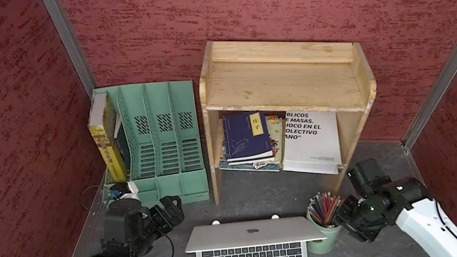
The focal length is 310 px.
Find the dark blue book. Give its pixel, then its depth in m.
(246, 136), 0.905 m
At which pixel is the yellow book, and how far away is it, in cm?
(101, 122), 90.9 cm
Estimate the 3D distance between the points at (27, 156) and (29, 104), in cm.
13.3
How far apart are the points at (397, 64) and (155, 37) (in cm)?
77.8
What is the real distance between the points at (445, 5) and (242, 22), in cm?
58.0
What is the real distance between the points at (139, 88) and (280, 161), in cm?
55.3
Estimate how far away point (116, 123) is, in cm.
102.0
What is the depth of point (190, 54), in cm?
97.5
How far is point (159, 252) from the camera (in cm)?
93.1
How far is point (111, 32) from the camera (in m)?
0.927
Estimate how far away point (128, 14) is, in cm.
88.2
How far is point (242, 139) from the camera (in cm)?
89.9
